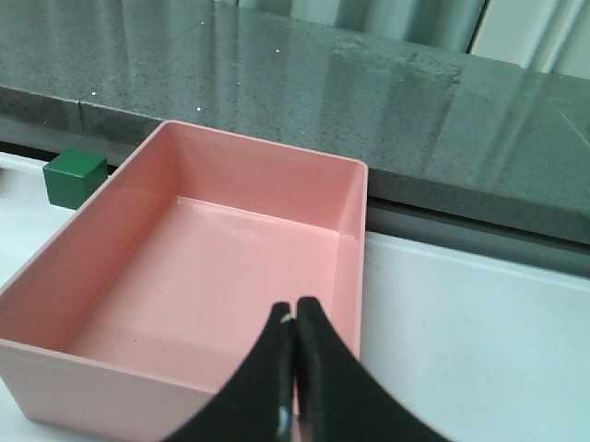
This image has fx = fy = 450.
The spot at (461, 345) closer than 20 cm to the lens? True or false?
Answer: False
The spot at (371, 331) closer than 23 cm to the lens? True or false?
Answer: False
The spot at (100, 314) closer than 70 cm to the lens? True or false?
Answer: True
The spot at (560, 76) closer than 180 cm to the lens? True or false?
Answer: True
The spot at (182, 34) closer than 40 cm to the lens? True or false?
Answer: False
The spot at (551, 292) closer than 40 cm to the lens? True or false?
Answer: False
